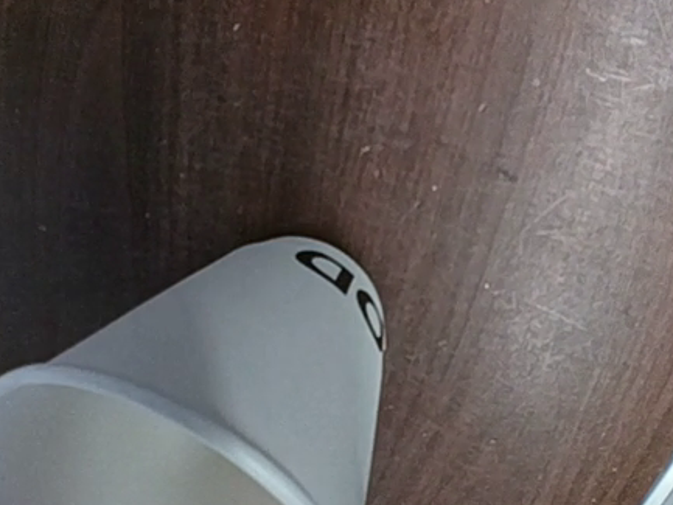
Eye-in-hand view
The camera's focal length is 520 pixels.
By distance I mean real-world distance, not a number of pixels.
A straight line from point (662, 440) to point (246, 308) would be 19.7 centimetres long.
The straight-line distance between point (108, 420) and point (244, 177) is 9.5 centimetres.
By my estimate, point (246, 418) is 7.7 centimetres from the camera.
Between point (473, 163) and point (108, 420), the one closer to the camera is point (108, 420).
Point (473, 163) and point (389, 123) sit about 3.1 centimetres from each other.
